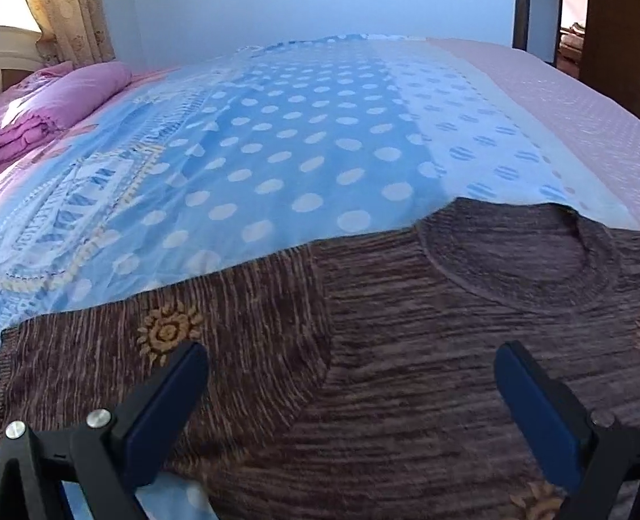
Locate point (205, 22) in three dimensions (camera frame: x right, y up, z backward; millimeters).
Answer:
(-756, 1462, -1713)

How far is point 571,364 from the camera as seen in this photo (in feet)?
0.561

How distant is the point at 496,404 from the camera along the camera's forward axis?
164mm

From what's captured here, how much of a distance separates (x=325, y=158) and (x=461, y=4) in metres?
2.064

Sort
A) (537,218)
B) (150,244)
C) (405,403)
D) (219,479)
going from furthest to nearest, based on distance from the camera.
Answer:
(150,244), (537,218), (405,403), (219,479)

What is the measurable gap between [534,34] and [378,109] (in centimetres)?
398.0

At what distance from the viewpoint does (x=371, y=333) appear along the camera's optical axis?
0.696 ft

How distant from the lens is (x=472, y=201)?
10.95 inches

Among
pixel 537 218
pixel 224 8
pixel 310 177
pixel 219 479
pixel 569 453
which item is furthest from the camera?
pixel 224 8

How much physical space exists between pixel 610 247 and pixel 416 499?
10.18 inches

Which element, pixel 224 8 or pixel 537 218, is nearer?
pixel 537 218

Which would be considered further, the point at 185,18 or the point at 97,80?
the point at 185,18

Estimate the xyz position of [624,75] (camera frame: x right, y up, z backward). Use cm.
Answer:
(206.1, 125.1, -141.3)

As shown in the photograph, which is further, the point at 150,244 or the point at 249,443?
the point at 150,244

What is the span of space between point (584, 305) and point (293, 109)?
1.627 ft

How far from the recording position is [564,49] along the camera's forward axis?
2836 millimetres

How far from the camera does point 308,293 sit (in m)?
0.242

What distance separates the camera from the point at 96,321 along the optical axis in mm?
247

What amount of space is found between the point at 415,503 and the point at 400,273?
0.513ft

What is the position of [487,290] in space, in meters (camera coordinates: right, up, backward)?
(0.116, -0.022, -0.223)

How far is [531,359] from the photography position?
87 mm

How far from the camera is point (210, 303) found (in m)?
0.254

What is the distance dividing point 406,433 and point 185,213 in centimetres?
30.3
